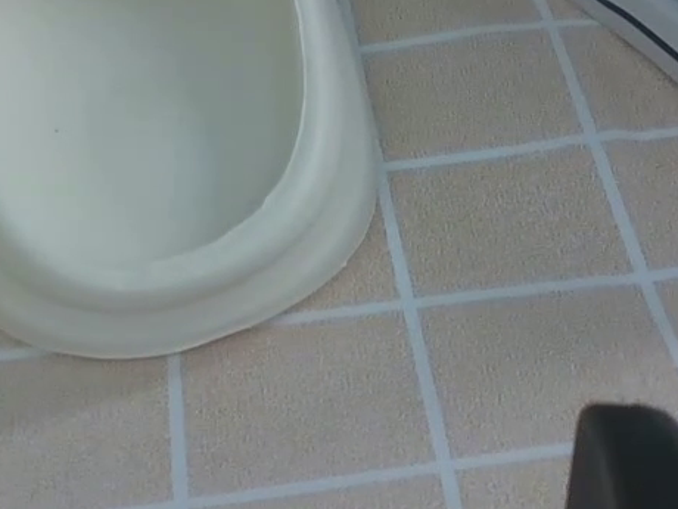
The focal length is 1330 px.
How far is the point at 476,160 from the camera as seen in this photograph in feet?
1.181

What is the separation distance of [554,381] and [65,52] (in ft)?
0.518

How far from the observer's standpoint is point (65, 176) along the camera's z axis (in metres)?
0.336

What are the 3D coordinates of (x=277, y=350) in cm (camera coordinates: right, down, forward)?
(-1.5, 2.3, 32.1)

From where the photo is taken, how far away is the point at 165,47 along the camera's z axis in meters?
0.364

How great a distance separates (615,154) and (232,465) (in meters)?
0.136

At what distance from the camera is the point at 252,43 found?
36.0 centimetres

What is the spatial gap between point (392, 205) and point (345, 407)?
6.4 cm

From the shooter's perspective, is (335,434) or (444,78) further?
(444,78)

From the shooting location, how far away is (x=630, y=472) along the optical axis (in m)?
0.103

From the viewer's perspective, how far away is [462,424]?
30.6 cm

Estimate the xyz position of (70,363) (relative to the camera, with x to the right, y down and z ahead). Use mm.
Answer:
(-65, 26, 320)

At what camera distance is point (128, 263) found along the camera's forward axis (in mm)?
306

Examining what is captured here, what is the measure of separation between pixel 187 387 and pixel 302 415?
28mm

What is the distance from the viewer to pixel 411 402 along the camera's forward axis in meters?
0.311

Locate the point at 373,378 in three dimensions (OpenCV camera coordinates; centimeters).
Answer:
(0.8, 2.9, 31.5)

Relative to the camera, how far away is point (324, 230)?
324 mm

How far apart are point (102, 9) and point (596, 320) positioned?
161 mm

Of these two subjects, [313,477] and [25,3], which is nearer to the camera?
[313,477]
